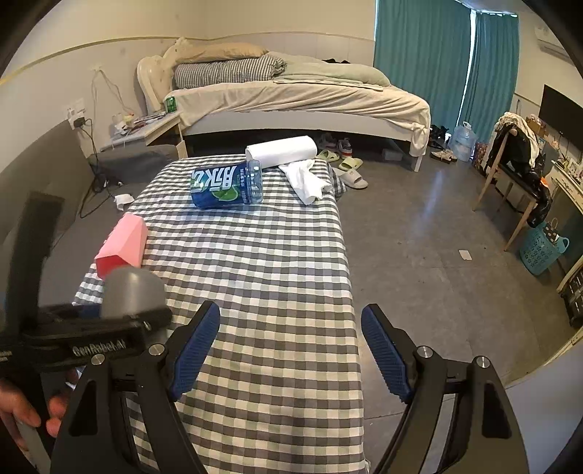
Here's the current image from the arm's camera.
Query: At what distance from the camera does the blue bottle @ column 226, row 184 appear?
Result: 31.2 cm
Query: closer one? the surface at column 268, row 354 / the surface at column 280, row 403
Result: the surface at column 280, row 403
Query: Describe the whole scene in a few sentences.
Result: A table with a black and white checked cloth stands in a bedroom with a grey floor, and several objects sit on it, including a blue carton, a pink block and a white cylinder. Behind it is a bed with pillows, with teal curtains hanging nearby. Black gripper fingers reach in from the bottom of the view.
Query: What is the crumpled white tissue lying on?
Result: The checked tablecloth
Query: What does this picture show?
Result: It shows a gripper's view of a bedroom, with a few household objects on a cloth-covered table.
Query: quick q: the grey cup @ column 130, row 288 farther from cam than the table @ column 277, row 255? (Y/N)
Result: N
